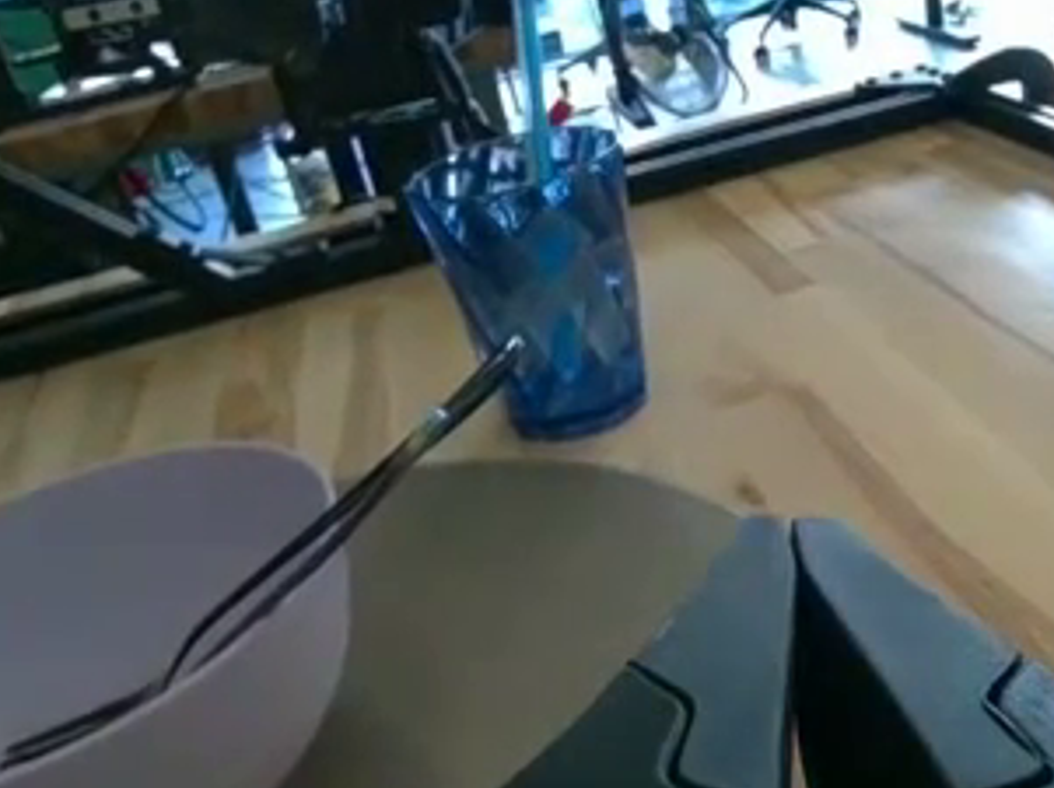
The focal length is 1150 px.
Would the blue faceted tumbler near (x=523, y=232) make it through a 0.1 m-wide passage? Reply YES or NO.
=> YES
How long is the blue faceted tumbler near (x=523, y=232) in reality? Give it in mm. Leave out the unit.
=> 127
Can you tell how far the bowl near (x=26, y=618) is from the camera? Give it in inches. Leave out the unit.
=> 13.7
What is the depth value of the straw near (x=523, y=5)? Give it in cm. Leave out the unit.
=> 45.0
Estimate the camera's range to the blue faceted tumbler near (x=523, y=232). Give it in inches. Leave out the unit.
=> 17.1
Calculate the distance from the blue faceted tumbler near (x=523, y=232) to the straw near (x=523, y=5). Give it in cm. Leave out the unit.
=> 9.3
